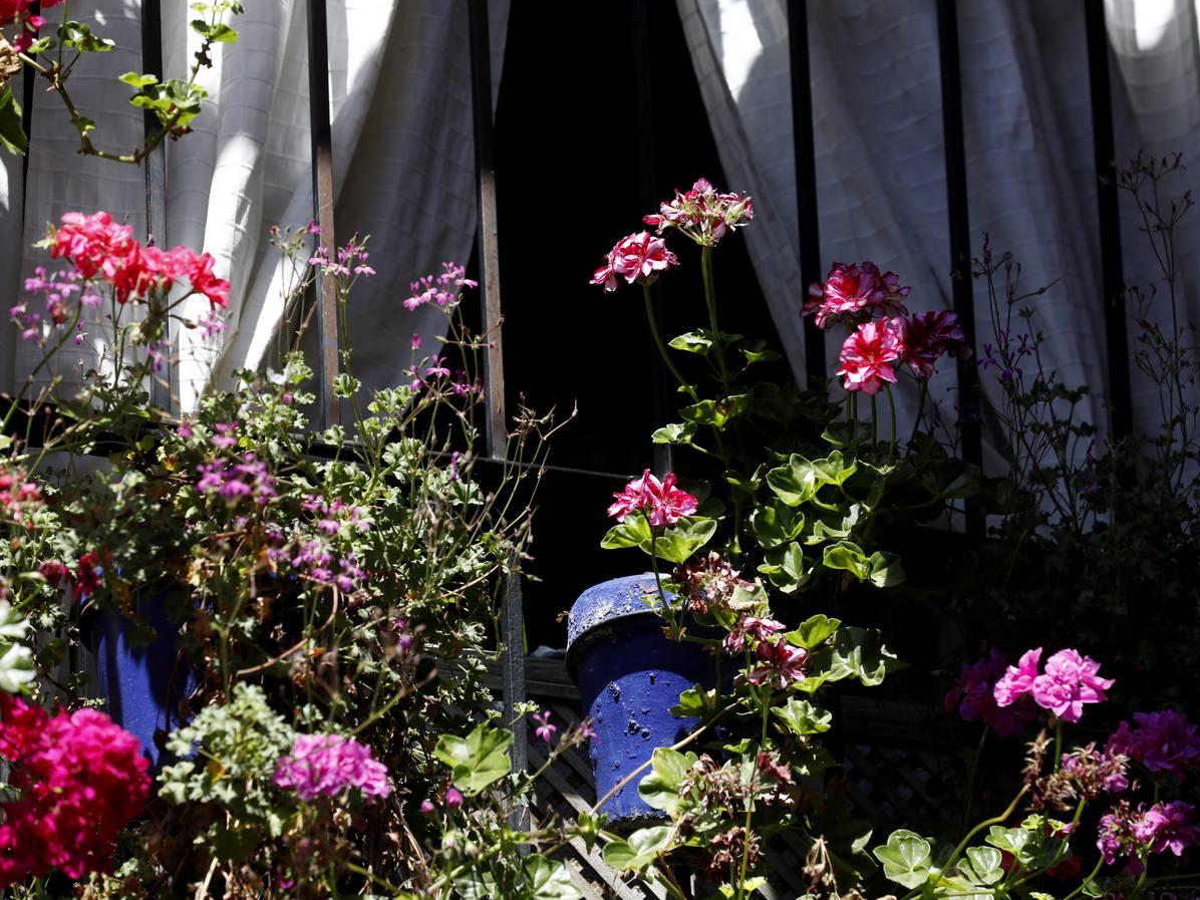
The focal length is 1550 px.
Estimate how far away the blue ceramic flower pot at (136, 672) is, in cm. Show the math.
Edges: (114, 610), (156, 767)
Actual size: about 20.8 cm
Apparent size = sqrt((156 - 114)^2 + (767 - 610)^2) = 163 px
Depth = focal length * actual size / apparent size = 1550 * 20.8 / 163 = 197.8 cm
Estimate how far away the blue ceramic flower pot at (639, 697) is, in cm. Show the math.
Edges: (607, 581), (660, 816)
Actual size: about 36.4 cm
Apparent size = sqrt((660 - 607)^2 + (816 - 581)^2) = 241 px
Depth = focal length * actual size / apparent size = 1550 * 36.4 / 241 = 234.1 cm
